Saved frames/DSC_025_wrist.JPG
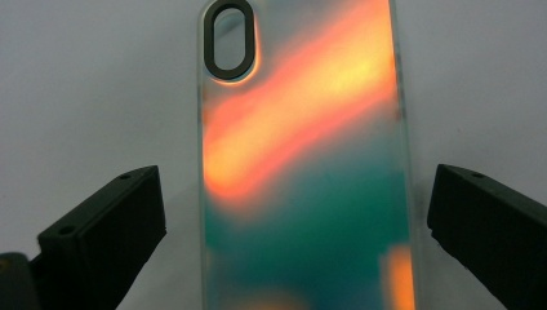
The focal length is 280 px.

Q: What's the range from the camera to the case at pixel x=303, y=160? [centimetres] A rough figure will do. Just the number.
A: 11
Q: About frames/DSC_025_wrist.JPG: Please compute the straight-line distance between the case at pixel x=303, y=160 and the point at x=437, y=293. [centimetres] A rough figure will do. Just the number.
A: 7
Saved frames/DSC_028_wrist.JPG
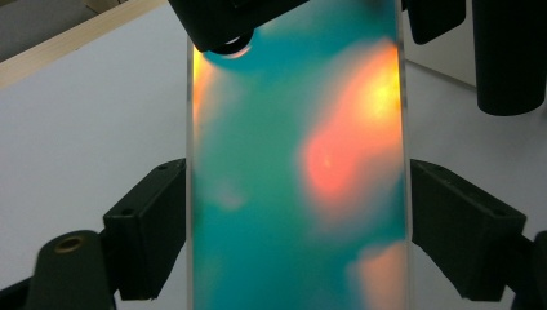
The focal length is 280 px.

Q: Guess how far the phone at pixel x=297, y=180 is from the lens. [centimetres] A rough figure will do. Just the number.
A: 8
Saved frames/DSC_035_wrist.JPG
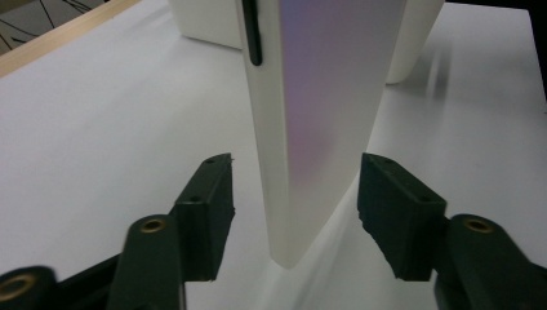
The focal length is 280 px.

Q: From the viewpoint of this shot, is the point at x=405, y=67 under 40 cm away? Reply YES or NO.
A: YES.
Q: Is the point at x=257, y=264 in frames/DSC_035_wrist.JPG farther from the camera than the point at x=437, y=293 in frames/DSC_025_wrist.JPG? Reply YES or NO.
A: YES.
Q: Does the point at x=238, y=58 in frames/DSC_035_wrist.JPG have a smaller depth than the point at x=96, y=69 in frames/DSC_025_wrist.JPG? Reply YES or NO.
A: NO.
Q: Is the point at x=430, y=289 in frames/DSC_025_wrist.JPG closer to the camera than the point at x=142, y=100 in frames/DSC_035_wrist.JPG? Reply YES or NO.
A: YES.
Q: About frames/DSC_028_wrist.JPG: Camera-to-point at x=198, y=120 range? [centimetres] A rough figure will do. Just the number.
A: 8
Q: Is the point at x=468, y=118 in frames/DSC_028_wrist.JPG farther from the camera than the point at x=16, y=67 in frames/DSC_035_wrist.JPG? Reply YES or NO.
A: NO.
